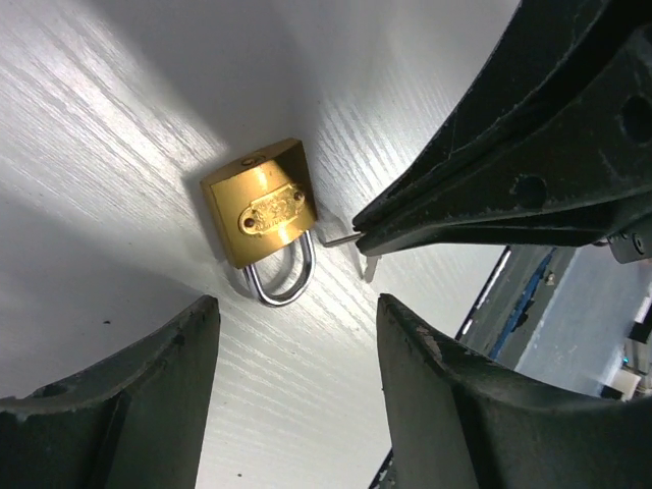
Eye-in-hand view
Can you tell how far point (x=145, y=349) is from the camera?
93 mm

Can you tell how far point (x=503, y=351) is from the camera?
345 mm

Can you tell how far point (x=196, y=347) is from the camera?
113 mm

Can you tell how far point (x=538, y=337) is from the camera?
397 mm

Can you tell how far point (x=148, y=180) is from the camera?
123 mm

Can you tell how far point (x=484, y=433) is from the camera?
62 mm

